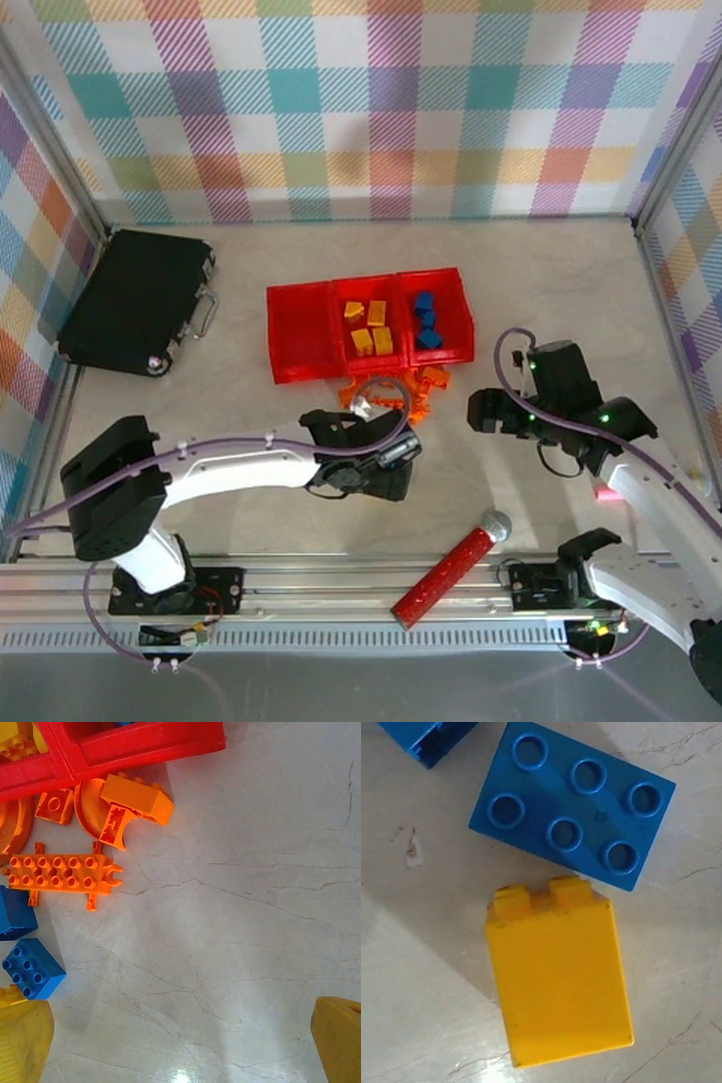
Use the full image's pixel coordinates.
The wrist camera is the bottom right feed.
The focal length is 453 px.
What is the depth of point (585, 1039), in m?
0.113
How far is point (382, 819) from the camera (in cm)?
13.4
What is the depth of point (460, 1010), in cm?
14.3
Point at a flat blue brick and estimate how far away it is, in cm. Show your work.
Location: (573, 818)
Edge pixels: (488, 770), (655, 837)
Apparent span = √((655 - 488)² + (837 - 770)²) = 180 px
Real span ≈ 4.7 cm
Depth = focal length · real span / apparent span = 453 · 4.7 / 180 = 11.8 cm
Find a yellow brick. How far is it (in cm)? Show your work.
Location: (560, 976)
Edge pixels: (496, 980), (621, 958)
Apparent span = √((621 - 496)² + (980 - 958)²) = 127 px
Real span ≈ 3.1 cm
Depth = focal length · real span / apparent span = 453 · 3.1 / 127 = 11.1 cm
